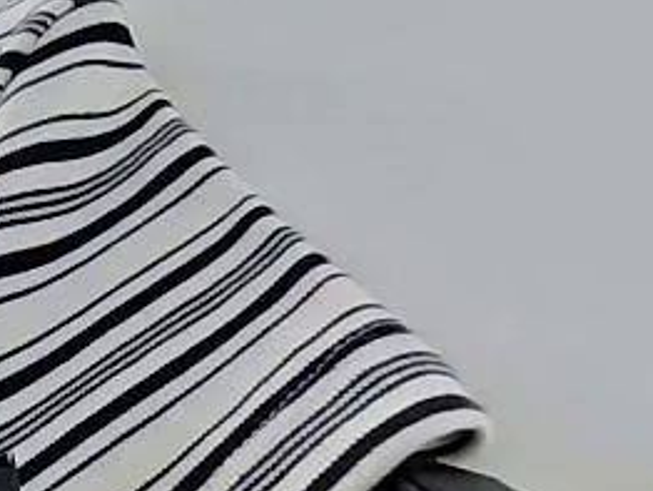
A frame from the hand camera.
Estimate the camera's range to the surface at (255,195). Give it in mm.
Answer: 143mm
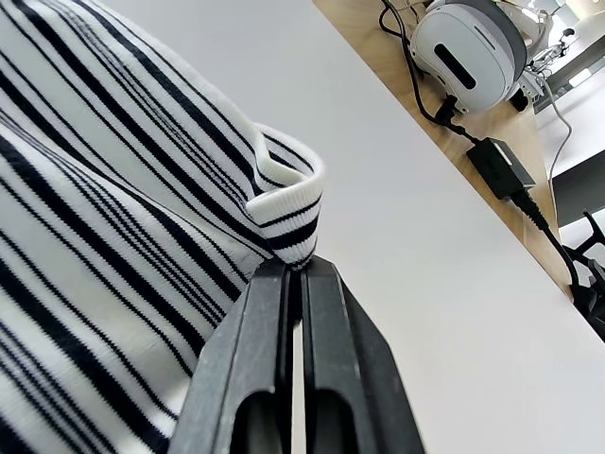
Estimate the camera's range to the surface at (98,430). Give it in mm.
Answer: 70mm
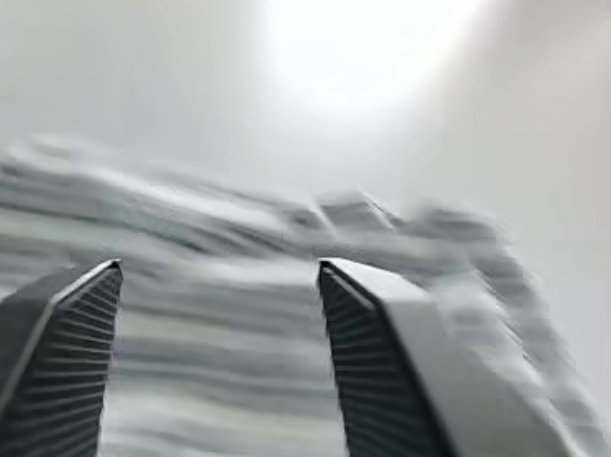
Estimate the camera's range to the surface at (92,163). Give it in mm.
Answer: 258mm
